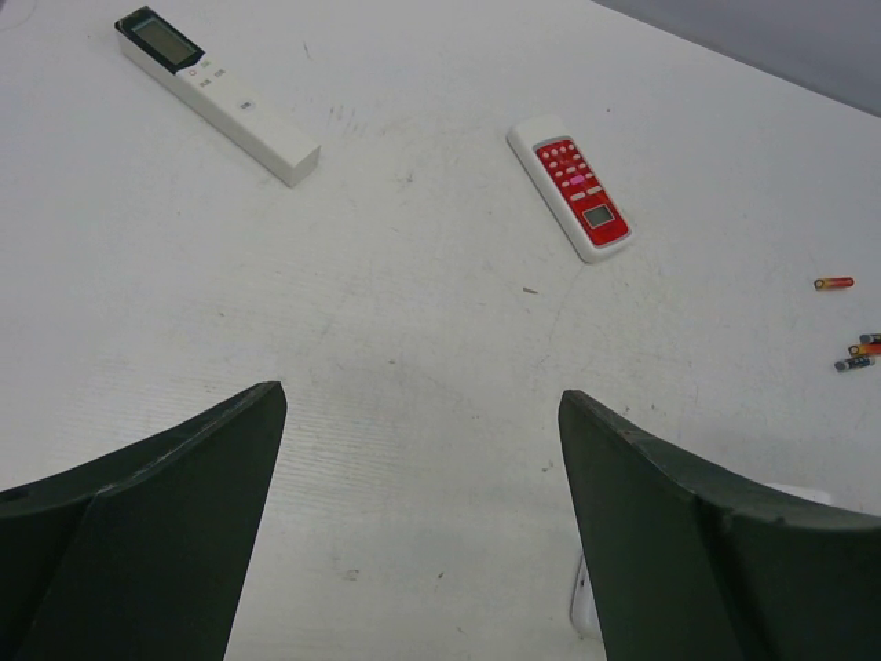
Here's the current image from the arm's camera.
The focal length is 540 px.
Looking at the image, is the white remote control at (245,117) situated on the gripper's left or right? left
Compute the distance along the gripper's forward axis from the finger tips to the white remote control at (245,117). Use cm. 25.6
